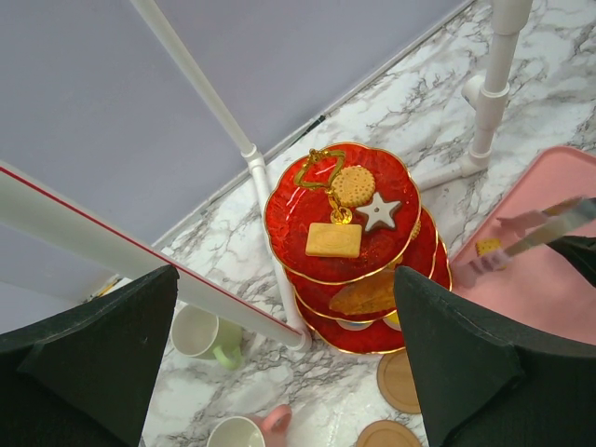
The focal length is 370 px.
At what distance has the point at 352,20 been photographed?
0.661 meters

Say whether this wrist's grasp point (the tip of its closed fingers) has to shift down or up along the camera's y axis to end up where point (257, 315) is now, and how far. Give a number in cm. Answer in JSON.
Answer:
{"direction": "down", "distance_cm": 7.5}

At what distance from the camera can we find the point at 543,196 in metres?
0.548

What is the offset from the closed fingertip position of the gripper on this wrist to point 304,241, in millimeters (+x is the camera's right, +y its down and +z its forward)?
(11, -4, 239)

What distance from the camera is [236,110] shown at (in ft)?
2.157

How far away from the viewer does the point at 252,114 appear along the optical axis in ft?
2.245

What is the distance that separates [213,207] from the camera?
752 mm

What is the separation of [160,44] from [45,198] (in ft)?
1.398

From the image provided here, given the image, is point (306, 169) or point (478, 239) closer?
point (306, 169)

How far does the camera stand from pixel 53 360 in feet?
0.247

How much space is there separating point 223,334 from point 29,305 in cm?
39.2

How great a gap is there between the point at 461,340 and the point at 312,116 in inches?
28.77

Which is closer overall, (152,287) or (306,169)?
(152,287)

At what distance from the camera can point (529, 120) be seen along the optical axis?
60.9cm

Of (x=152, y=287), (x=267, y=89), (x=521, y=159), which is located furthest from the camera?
(x=267, y=89)

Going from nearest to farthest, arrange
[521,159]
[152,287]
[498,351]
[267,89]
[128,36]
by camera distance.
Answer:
[498,351] < [152,287] < [128,36] < [521,159] < [267,89]

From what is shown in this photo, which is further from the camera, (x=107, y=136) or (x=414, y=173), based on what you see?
(x=414, y=173)

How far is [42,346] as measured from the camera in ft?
0.237

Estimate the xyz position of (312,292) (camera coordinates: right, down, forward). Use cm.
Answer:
(1.4, 8.1, 45.5)

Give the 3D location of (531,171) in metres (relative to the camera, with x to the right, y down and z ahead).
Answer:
(0.362, -0.088, 0.568)

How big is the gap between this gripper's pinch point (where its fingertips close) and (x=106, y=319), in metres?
0.070

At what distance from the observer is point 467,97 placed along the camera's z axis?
49.3cm

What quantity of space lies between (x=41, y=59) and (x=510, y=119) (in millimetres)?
705

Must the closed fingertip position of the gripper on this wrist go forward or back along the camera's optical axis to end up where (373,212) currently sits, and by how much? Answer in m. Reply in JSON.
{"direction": "forward", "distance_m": 0.223}

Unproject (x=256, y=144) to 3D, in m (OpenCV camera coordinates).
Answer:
(-0.090, -0.169, 0.743)

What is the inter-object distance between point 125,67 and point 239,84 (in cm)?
18.5

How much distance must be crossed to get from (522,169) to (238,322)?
503 mm
